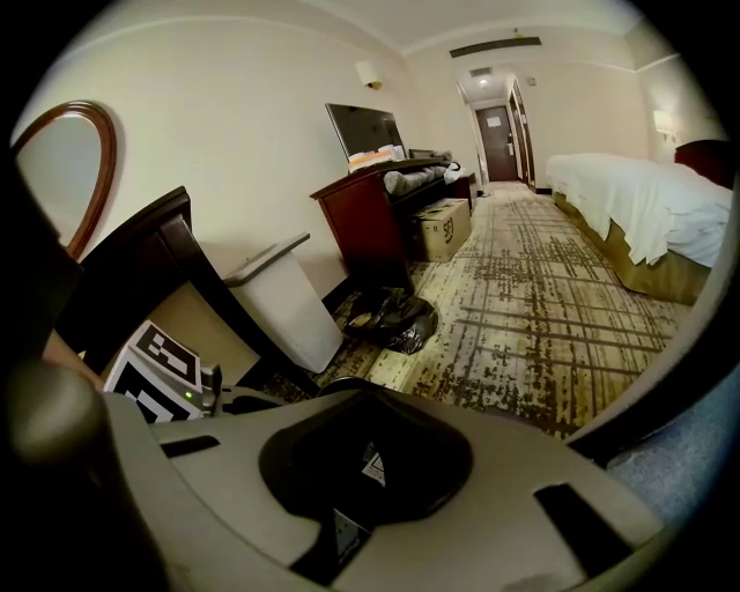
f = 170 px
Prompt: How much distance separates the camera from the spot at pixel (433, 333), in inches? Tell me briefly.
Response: The spot at pixel (433, 333) appears at a camera distance of 27.5 inches.

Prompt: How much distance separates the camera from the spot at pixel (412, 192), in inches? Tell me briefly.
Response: The spot at pixel (412, 192) appears at a camera distance of 34.5 inches.

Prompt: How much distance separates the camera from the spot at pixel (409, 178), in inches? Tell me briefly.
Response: The spot at pixel (409, 178) appears at a camera distance of 29.7 inches.

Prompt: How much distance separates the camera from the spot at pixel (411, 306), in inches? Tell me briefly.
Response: The spot at pixel (411, 306) appears at a camera distance of 27.8 inches.

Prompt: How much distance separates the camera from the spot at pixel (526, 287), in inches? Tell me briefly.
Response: The spot at pixel (526, 287) appears at a camera distance of 27.9 inches.

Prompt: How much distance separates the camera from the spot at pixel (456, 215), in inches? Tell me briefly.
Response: The spot at pixel (456, 215) appears at a camera distance of 43.3 inches.

